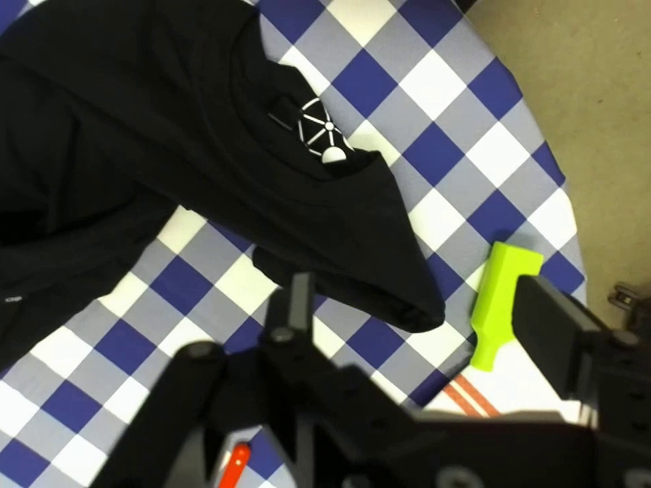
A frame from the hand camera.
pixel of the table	(430, 150)
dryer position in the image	not in frame
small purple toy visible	no
